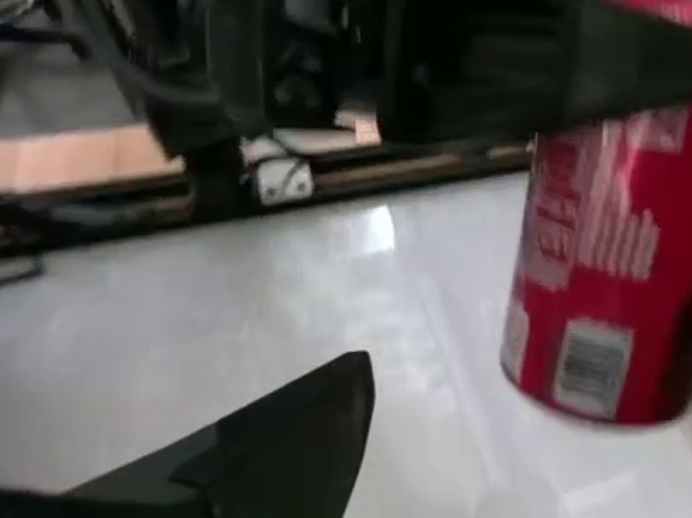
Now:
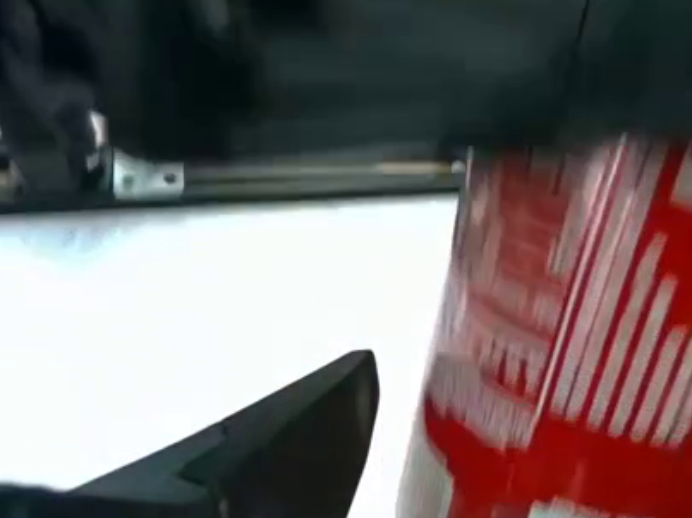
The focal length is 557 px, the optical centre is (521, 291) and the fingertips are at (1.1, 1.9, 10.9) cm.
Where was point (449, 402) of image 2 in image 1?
[526, 273]
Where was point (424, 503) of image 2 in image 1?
[515, 334]
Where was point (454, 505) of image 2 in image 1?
[529, 330]
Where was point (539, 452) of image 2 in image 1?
[572, 289]
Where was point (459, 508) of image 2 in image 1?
[531, 330]
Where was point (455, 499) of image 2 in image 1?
[530, 326]
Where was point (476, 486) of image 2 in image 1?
[539, 315]
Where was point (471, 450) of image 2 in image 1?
[537, 295]
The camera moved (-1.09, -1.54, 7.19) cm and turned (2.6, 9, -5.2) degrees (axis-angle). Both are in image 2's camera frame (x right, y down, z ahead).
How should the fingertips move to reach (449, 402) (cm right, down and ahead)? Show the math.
Match in image 1: (526, 273)
Lens distortion: small
Corrected for the turn = (526, 273) rotated by (-2.6, -9, 5.2) degrees = (439, 295)
Parallax in y = 295 − 402 = -107 px
Pixels from centre = 295 − 291 = 4 px
Depth = (focal length × move down − pixels from centre × move ahead) ÷ parallax = (557 × (-1.54) − 4 × 7.19) ÷ (-107) = (-857.78 − 28.76) ÷ (-107) = -886.54 ÷ (-107) = 8.3 cm
Right of the camera = (x − centre x) × depth ÷ focal length = (449 − 521) × 8.3 ÷ 557 = -1.1 cm
Down from the camera = (y − centre y) × depth ÷ focal length = (402 − 291) × 8.3 ÷ 557 = 1.7 cm
Offset = (right, down, depth) − fingertips = (-1.1, 1.7, 8.3) − (1.1, 1.9, 10.9) = (-2.2, -0.2, -2.6) cm
Between the fingers? maybe
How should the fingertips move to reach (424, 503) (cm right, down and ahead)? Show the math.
Match in image 1: (515, 334)
Lens distortion: small
Corrected for the turn = (515, 334) rotated by (-2.6, -9, 5.2) degrees = (421, 356)
Parallax in y = 356 − 503 = -147 px
Pixels from centre = 356 − 291 = 65 px
Depth = (focal length × move down − pixels from centre × move ahead) ÷ parallax = (557 × (-1.54) − 65 × 7.19) ÷ (-147) = (-857.78 − 467.35) ÷ (-147) = -1325.13 ÷ (-147) = 9.0 cm
Right of the camera = (x − centre x) × depth ÷ focal length = (424 − 521) × 9.0 ÷ 557 = -1.6 cm
Down from the camera = (y − centre y) × depth ÷ focal length = (503 − 291) × 9.0 ÷ 557 = 3.4 cm
Offset = (right, down, depth) − fingertips = (-1.6, 3.4, 9.0) − (1.1, 1.9, 10.9) = (-2.7, 1.5, -1.9) cm
Between the fingers? maybe
